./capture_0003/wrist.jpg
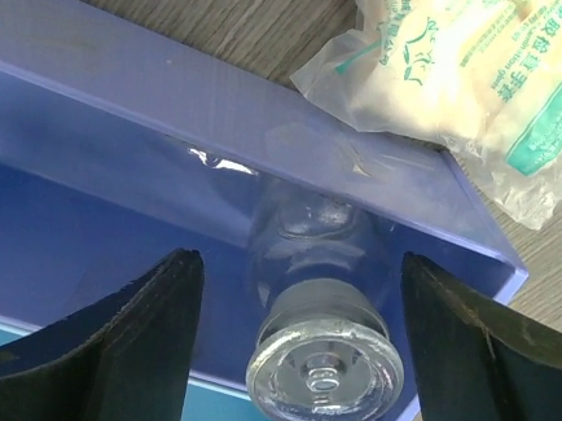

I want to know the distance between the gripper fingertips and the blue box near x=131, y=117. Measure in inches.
about 2.5 in
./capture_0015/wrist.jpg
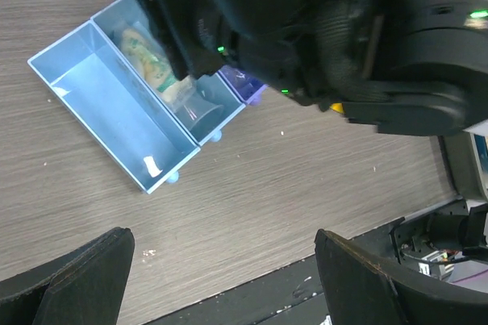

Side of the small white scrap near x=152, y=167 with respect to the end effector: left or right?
left
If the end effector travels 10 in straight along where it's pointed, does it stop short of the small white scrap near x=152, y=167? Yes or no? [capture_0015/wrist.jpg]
no
